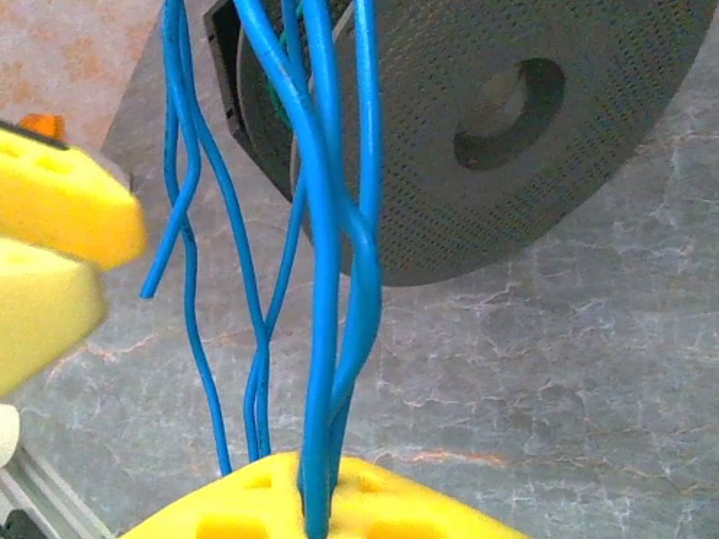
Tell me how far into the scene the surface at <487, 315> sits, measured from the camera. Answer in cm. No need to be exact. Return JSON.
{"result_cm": 33}

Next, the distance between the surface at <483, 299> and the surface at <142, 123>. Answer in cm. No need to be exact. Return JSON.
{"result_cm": 46}

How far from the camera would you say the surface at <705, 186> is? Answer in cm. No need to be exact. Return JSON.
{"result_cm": 29}

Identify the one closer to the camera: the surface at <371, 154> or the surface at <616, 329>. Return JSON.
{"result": "surface at <371, 154>"}

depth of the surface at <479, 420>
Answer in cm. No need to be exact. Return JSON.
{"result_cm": 32}

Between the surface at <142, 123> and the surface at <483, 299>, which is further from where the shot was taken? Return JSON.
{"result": "surface at <142, 123>"}

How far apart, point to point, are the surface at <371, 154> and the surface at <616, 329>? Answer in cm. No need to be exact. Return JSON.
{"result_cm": 25}

